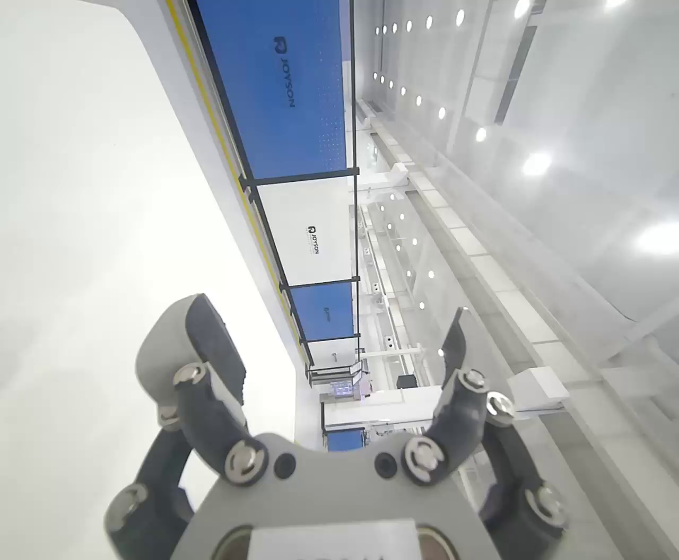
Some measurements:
Give the depth of the white table at (80,212) relative to the camera. Answer in a sentence.
Answer: The distance between the lens and the white table at (80,212) is 0.7ft.
How far apart, point to point, are the white table at (80,212) and the spot at (533,346)? Answer in a sentence.
Answer: The real-world distance between the white table at (80,212) and the spot at (533,346) is approximately 16.2ft.
Determine whether the spot at (325,183) is positioned at a distance of less than 3.6ft from the camera.
Answer: No
